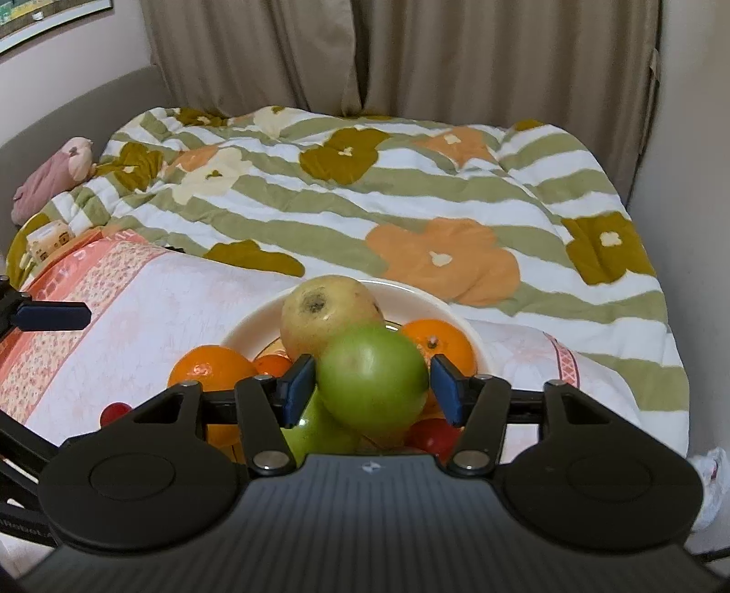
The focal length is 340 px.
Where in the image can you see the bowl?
[247,331]

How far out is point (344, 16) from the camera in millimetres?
822

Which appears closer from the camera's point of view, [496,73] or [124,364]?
[124,364]

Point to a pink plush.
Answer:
(50, 178)

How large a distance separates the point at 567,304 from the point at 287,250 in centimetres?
51.6

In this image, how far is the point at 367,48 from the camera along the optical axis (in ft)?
3.204

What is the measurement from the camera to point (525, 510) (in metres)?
0.041

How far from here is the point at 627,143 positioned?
2.830ft

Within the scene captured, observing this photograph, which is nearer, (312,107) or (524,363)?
(524,363)

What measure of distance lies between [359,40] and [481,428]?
3.899 feet

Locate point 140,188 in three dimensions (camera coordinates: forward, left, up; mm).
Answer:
(924, 768, 310)

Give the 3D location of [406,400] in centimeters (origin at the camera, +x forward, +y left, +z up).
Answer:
(12.6, -1.4, -4.6)

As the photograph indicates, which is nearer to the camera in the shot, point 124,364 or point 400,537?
point 400,537

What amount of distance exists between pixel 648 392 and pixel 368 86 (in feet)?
3.871

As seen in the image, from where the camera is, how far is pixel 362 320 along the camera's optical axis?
209 mm

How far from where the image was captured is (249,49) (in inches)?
43.81

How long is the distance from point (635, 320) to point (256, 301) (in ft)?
1.719

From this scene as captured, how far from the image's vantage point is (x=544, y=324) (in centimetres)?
46.9

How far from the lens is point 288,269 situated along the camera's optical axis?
60.1 centimetres
